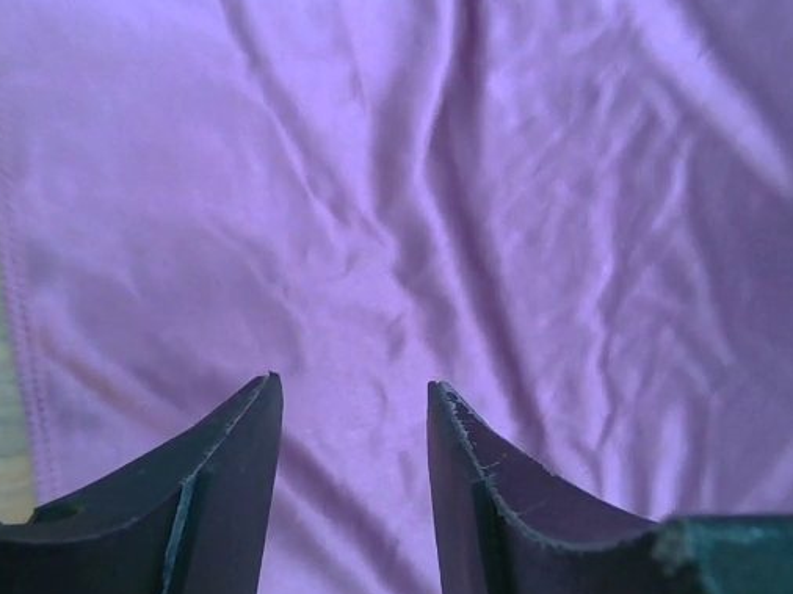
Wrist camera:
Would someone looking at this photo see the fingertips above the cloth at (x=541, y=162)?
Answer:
no
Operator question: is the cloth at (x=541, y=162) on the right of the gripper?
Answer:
yes
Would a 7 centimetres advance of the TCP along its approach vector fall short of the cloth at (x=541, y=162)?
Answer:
yes
